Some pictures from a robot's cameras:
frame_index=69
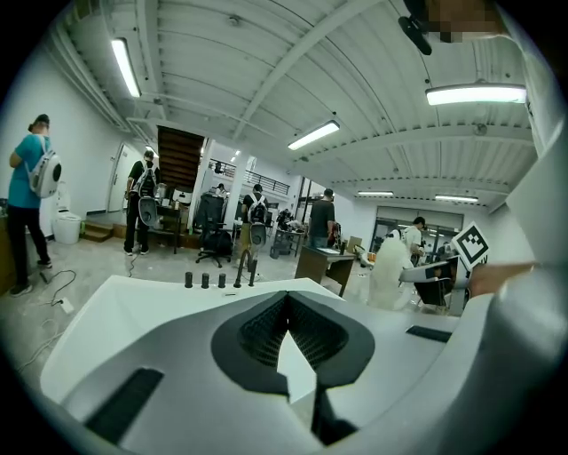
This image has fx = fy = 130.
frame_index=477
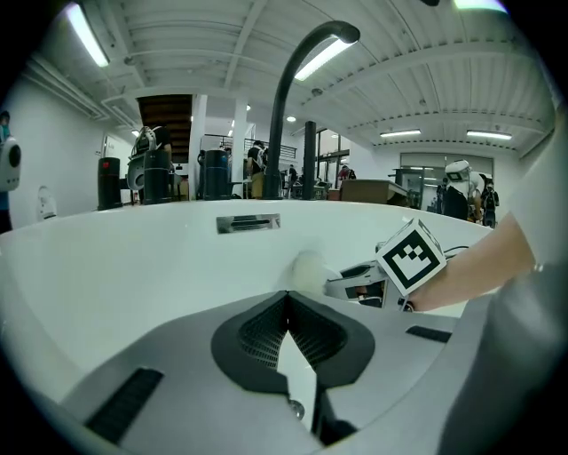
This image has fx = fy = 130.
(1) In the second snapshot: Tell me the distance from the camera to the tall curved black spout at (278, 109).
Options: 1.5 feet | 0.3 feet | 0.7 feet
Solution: 0.7 feet
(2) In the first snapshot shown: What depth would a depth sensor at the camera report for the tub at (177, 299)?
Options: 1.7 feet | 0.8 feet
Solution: 1.7 feet
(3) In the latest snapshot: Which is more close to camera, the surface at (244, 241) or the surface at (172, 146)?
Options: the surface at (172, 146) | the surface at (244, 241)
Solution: the surface at (244, 241)
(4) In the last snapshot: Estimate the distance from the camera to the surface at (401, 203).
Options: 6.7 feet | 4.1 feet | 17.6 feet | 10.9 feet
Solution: 4.1 feet
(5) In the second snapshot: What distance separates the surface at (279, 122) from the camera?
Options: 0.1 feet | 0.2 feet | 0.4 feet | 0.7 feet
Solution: 0.7 feet
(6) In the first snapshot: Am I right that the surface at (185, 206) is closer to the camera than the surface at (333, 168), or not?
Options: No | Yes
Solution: Yes
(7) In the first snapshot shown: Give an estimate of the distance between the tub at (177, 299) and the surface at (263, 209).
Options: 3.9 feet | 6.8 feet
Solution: 6.8 feet
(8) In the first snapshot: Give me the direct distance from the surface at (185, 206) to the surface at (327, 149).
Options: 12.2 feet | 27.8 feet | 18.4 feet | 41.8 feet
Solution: 12.2 feet
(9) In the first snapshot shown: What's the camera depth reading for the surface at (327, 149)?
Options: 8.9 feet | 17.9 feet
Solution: 8.9 feet
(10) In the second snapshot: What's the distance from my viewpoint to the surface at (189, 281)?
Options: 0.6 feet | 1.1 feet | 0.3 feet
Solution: 0.6 feet
